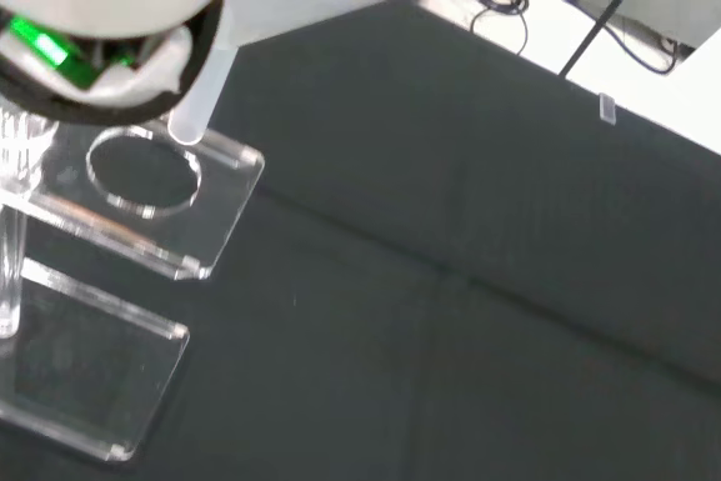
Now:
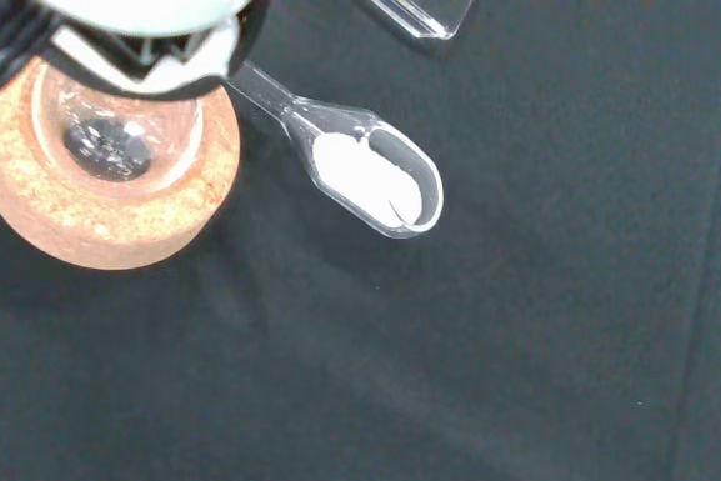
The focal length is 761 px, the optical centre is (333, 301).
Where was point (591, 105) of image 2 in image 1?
[272, 467]
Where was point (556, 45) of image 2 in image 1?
[237, 424]
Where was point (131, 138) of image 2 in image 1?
out of view
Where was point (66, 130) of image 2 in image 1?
out of view
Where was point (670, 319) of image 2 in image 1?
out of view
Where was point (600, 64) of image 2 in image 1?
[280, 427]
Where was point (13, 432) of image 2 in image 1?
out of view
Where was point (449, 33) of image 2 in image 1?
[133, 446]
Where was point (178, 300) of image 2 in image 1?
out of view
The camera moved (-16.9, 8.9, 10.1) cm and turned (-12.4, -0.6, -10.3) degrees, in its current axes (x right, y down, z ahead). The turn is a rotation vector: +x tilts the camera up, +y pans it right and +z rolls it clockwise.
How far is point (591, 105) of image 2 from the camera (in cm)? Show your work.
In image 1: (272, 467)
Lens distortion: small
With the camera's turn undone = (272, 467) rotated by (12.4, 0.6, 10.3) degrees = (268, 288)
Disparity in x = 268 - 591 = -323 px
Pixels from centre = 268 - 333 = -65 px
Depth = (focal length × move right - pixels from centre × move ahead) / disparity = (761 × (-16.9) - (-65) × 10.1) / (-323) = (-12860.9 - (-656.5)) / (-323) = -12204.4 / (-323) = 37.8 cm
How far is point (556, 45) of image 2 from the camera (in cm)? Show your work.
In image 1: (237, 424)
Lens distortion: small
With the camera's turn undone = (237, 424) rotated by (12.4, 0.6, 10.3) degrees = (240, 241)
Disparity in x = 240 - 556 = -316 px
Pixels from centre = 240 - 333 = -93 px
Depth = (focal length × move right - pixels from centre × move ahead) / disparity = (761 × (-16.9) - (-93) × 10.1) / (-316) = (-12860.9 - (-939.3)) / (-316) = -11921.6 / (-316) = 37.7 cm
